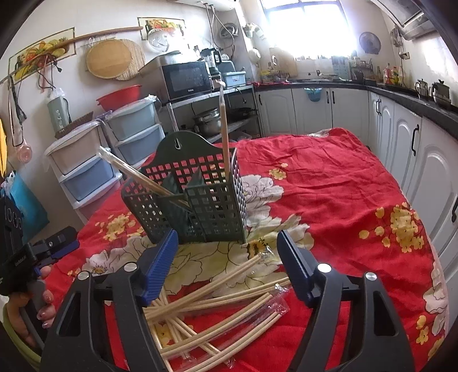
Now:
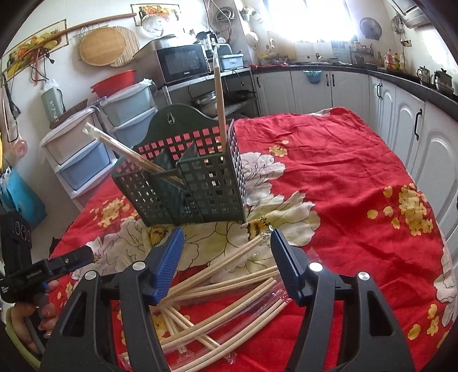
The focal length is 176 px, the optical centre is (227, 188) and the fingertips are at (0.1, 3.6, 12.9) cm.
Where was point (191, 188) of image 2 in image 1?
[196, 211]
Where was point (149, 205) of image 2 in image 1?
[155, 224]
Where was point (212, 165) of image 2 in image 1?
[216, 191]
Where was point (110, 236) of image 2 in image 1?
[116, 251]
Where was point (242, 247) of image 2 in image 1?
[242, 265]
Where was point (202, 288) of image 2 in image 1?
[205, 301]
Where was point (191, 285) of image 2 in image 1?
[195, 298]
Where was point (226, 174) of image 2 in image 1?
[229, 200]
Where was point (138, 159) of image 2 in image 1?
[146, 182]
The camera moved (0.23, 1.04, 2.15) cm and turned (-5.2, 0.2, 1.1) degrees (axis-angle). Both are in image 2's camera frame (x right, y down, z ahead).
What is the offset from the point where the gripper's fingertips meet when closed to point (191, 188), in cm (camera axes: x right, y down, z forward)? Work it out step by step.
In image 1: (196, 211)
Lens distortion: small
Without the rotation = (196, 211) rotated by (5.2, -0.2, -1.1) degrees = (196, 196)
Shift in y = 196 - 188 = 8 px, too small to triangulate
Estimated depth: about 21.2 cm
Right of the camera = (x - centre x) * depth / focal length = (191 - 227) * 21.2 / 176 = -4.3 cm
Down from the camera = (y - centre y) * depth / focal length = (188 - 188) * 21.2 / 176 = 0.0 cm
Offset = (right, down, depth) - fingertips = (-4.3, 0.0, 21.2) - (0.1, 3.6, 12.9) = (-4.4, -3.6, 8.3) cm
Between the fingers? no
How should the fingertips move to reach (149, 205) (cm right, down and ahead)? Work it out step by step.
In image 1: (155, 224)
Lens distortion: small
Without the rotation = (155, 224) rotated by (5.2, -0.2, -1.1) degrees = (156, 209)
Shift in x = 156 - 149 = 7 px, too small to triangulate
Estimated depth: about 24.5 cm
Right of the camera: about -11.7 cm
Down from the camera: about 2.6 cm
Offset = (right, down, depth) - fingertips = (-11.7, 2.6, 24.5) - (0.1, 3.6, 12.9) = (-11.8, -1.0, 11.6) cm
Between the fingers? no
